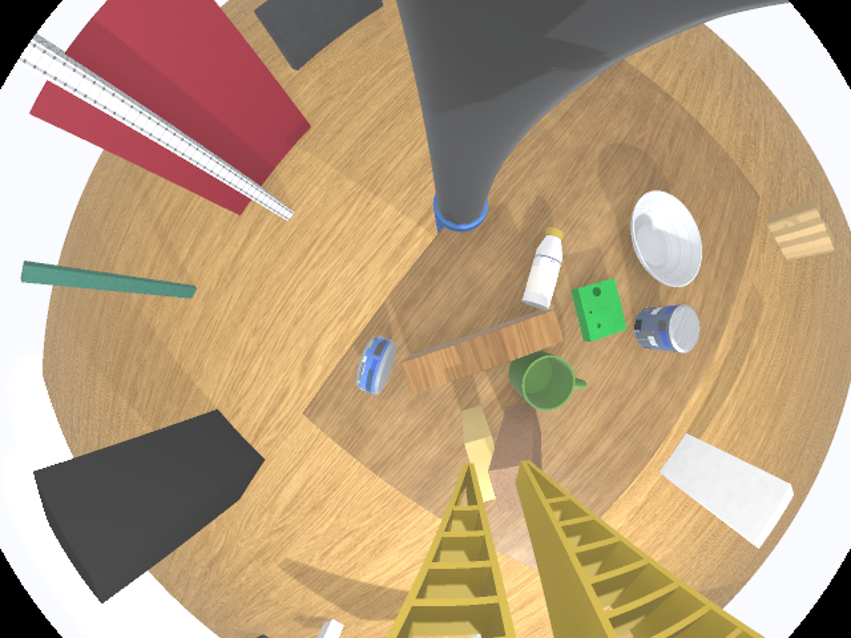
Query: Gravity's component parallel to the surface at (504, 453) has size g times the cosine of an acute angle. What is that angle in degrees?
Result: Approx. 0 degrees
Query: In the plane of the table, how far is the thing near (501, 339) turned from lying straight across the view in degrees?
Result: Approx. 19 degrees
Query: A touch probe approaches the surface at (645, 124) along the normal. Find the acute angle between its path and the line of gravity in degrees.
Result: Approx. 0 degrees
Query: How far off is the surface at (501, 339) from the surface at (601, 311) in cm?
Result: Approx. 19.3 centimeters
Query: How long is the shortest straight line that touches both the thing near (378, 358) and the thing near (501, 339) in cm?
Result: Approx. 2.1 centimeters
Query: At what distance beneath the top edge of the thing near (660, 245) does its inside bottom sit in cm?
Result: Approx. 5.7 centimeters
